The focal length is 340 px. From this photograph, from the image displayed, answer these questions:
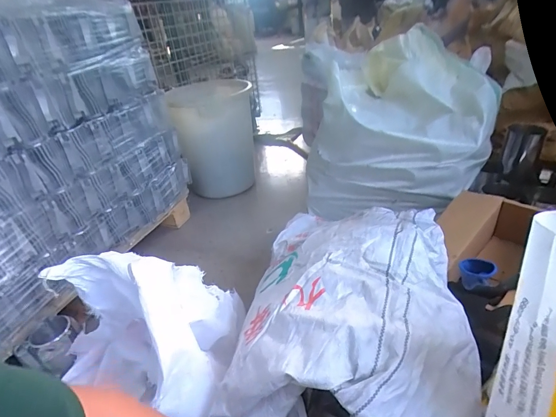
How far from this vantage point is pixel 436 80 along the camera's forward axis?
0.993 metres

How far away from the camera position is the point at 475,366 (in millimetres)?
558

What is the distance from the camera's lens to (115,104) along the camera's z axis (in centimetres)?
111.3

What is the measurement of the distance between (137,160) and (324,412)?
940 millimetres

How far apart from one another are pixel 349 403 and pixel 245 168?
1.225 m

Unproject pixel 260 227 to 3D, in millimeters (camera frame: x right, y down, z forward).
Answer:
(-91, 99, 1801)

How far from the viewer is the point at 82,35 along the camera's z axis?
42.98 inches

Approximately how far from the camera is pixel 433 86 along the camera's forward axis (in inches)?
39.33

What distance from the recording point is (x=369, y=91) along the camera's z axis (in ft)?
3.611

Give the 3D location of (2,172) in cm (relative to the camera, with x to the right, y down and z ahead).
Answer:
(-66.4, -8.7, 81.7)

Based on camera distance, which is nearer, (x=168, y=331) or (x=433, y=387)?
(x=433, y=387)

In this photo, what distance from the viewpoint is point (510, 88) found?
4.404 feet

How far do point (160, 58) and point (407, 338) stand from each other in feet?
7.336

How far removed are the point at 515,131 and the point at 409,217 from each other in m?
0.695

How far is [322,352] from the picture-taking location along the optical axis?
1.589 feet

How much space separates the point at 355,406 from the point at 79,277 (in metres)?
0.495

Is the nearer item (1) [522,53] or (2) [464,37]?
(1) [522,53]

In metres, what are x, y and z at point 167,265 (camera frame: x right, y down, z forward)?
(-0.215, 0.111, 0.663)

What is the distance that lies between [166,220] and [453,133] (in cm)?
106.4

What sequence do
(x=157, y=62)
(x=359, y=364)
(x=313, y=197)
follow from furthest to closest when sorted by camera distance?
(x=157, y=62), (x=313, y=197), (x=359, y=364)

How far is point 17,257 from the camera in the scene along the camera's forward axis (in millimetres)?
846

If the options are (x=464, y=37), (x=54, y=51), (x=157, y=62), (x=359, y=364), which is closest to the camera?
(x=359, y=364)

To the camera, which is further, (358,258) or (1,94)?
(1,94)
